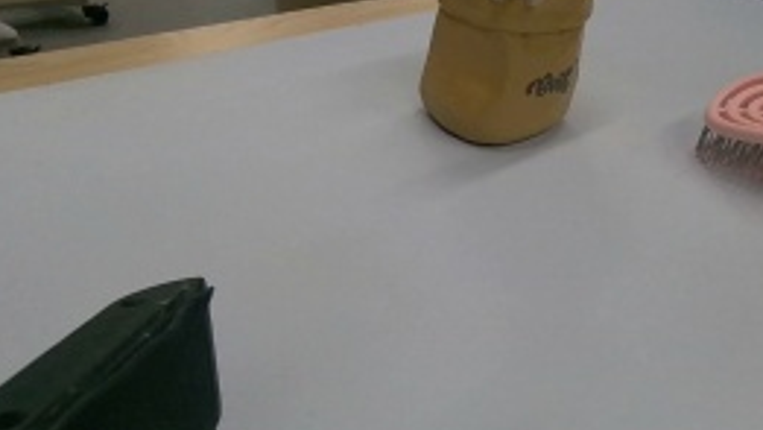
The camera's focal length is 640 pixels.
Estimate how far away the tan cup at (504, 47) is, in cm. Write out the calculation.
Actual size ~ 7.3 cm
Edges: (434, 32), (577, 64)
Apparent size = sqrt((577 - 434)**2 + (64 - 32)**2) = 147 px
Distance from the camera = focal length * actual size / apparent size = 640 * 7.3 / 147 = 31.8 cm
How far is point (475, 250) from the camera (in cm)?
26.5
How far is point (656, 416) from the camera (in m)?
0.207
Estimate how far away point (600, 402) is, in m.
0.209
